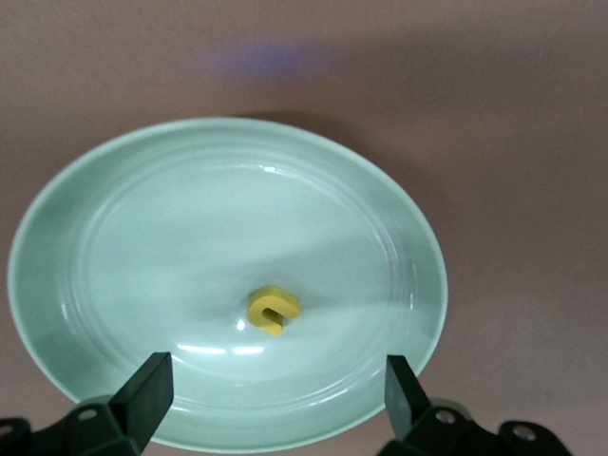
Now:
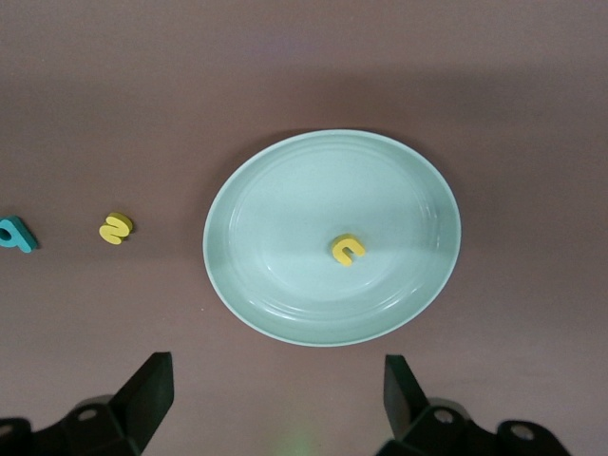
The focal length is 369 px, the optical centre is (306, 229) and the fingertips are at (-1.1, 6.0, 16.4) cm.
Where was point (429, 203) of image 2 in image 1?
[390, 230]
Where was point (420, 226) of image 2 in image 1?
[382, 264]
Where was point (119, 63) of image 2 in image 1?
out of view
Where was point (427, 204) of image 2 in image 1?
[385, 230]
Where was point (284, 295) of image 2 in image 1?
[182, 381]
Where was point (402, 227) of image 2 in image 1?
[353, 268]
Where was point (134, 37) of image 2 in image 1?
out of view
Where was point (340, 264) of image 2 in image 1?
[264, 333]
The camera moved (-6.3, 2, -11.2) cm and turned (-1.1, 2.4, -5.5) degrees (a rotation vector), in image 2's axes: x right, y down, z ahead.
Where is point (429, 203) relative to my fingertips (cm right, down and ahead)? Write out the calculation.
Same point in image 1: (390, 230)
Lens distortion: small
Corrected for the turn = (390, 230) rotated by (1.1, -2.4, 5.5) degrees = (374, 230)
Shift in x = 374 − 429 = -55 px
Pixels from centre = 374 − 306 = 68 px
Depth = (focal length × move right − pixels from centre × move ahead) ÷ shift = (369 × (-6.3) − 68 × (-11.2)) ÷ (-55) = (-2324.7 − (-761.6)) ÷ (-55) = -1563.1 ÷ (-55) = 28.4 cm
Right of the camera = (x − centre x) × depth ÷ focal length = (429 − 306) × 28.4 ÷ 369 = 9.5 cm
Down from the camera = (y − centre y) × depth ÷ focal length = (203 − 229) × 28.4 ÷ 369 = -2.0 cm
Offset = (right, down, depth) − fingertips = (9.5, -2.0, 28.4) − (-1.1, 6.0, 16.4) = (10.6, -8.0, 12.0) cm
Between the fingers? no
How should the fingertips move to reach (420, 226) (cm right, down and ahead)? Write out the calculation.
Same point in image 1: (382, 264)
Lens distortion: small
Corrected for the turn = (382, 264) rotated by (1.1, -2.4, 5.5) degrees = (363, 263)
Shift in x = 363 − 420 = -57 px
Pixels from centre = 363 − 306 = 57 px
Depth = (focal length × move right − pixels from centre × move ahead) ÷ shift = (369 × (-6.3) − 57 × (-11.2)) ÷ (-57) = (-2324.7 − (-638.4)) ÷ (-57) = -1686.3 ÷ (-57) = 29.6 cm
Right of the camera = (x − centre x) × depth ÷ focal length = (420 − 306) × 29.6 ÷ 369 = 9.1 cm
Down from the camera = (y − centre y) × depth ÷ focal length = (226 − 229) × 29.6 ÷ 369 = -0.2 cm
Offset = (right, down, depth) − fingertips = (9.1, -0.2, 29.6) − (-1.1, 6.0, 16.4) = (10.2, -6.2, 13.2) cm
Between the fingers? no
